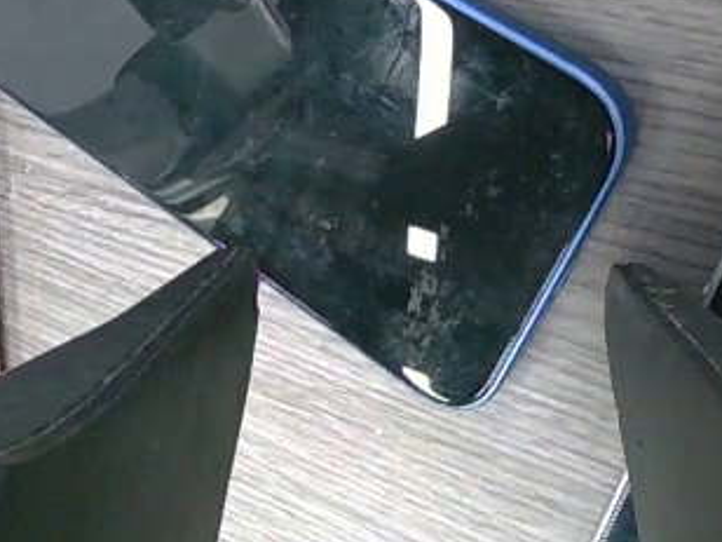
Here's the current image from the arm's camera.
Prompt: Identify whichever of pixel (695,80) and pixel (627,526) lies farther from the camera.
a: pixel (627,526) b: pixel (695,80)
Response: a

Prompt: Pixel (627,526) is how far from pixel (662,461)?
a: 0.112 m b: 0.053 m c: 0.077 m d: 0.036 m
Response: b

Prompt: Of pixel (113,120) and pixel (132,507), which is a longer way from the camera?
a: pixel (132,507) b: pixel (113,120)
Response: b

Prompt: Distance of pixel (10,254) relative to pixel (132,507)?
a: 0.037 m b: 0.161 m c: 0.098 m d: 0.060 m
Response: b

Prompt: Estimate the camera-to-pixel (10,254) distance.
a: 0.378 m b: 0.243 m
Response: b

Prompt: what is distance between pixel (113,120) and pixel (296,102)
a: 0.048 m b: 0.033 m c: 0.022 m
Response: a

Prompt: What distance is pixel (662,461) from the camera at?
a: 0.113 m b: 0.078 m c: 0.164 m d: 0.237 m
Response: a

